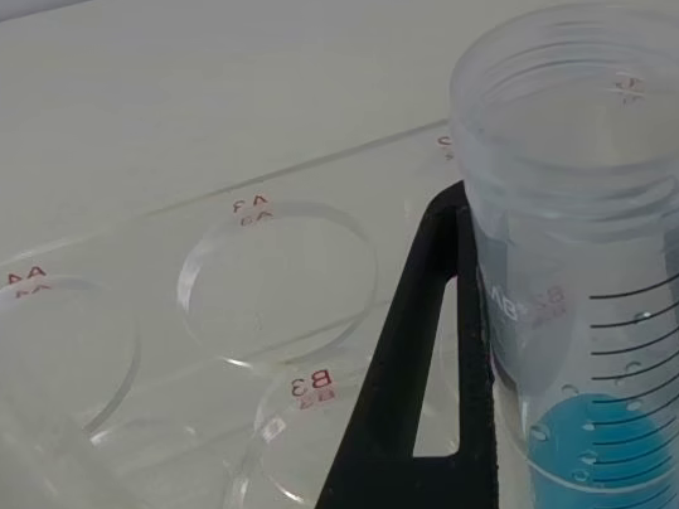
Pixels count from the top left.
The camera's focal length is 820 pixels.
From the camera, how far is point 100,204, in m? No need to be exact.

0.26 metres

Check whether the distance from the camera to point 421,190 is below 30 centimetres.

Yes

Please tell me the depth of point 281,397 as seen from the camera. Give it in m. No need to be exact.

0.21 metres

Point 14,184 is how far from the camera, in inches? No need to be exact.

10 inches

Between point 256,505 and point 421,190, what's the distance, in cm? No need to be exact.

10 centimetres

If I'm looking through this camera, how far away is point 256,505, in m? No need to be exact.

0.19 metres

